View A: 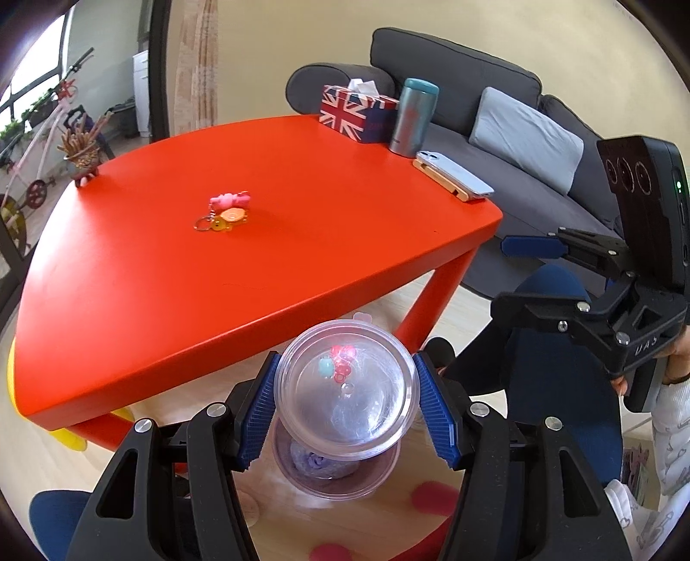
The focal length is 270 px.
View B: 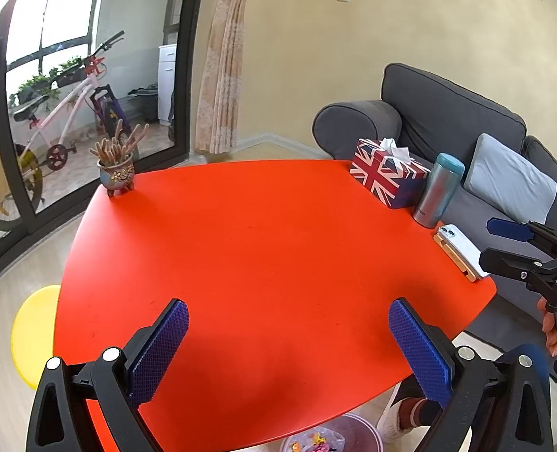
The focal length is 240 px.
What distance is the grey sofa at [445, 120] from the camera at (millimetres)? Approximately 844 millimetres.
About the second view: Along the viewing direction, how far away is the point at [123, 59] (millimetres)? Approximately 1723 millimetres.
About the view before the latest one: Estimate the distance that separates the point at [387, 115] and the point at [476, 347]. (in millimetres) Approximately 461 millimetres.
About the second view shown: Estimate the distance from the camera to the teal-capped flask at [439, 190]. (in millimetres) Approximately 408 millimetres.
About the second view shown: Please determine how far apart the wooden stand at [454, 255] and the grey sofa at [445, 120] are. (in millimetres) Approximately 828 millimetres.
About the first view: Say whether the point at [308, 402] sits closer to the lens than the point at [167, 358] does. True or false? True.
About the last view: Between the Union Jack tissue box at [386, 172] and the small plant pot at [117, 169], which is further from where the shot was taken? The Union Jack tissue box.
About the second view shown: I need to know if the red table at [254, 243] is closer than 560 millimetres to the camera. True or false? True.
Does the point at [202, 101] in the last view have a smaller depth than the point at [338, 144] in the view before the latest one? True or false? False.
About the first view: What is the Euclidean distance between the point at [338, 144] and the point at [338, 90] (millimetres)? Approximately 145 millimetres.
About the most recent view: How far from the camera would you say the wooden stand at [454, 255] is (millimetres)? Approximately 377 millimetres.
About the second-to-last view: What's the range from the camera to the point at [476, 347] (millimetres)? Approximately 394 millimetres.
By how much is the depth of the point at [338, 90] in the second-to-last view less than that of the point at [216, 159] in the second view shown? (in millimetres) 1160 millimetres.
